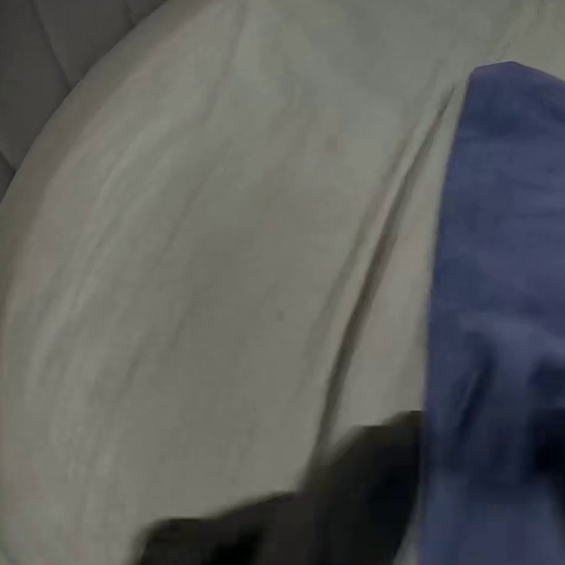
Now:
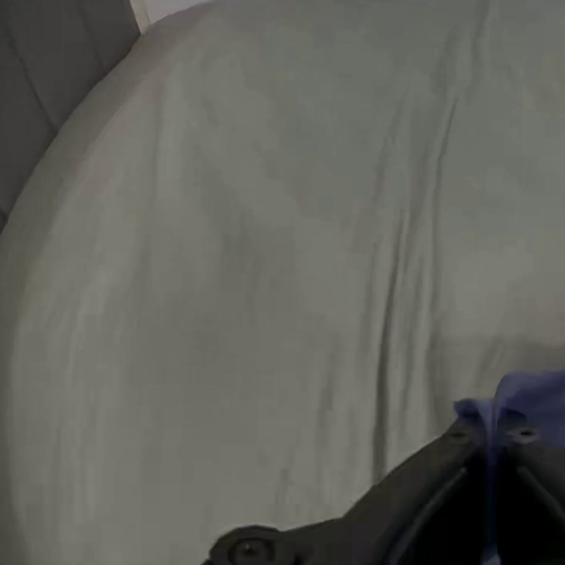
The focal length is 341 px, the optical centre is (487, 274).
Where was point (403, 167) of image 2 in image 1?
[454, 73]
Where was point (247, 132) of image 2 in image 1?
[323, 32]
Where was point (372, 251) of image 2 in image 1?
[412, 123]
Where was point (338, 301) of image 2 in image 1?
[372, 152]
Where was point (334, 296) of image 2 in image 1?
[369, 148]
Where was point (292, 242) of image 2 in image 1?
[344, 107]
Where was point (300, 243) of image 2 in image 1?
[351, 109]
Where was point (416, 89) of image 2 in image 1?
[478, 24]
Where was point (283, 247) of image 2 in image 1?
[335, 109]
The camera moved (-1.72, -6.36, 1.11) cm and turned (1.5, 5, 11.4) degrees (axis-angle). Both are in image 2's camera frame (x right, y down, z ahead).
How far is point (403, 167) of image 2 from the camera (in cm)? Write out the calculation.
Same point in image 1: (454, 73)
Lens distortion: too large to triangulate
Estimated depth ~ 21.4 cm
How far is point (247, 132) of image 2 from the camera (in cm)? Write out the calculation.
Same point in image 1: (323, 32)
Lens distortion: too large to triangulate
Estimated depth ~ 21.0 cm
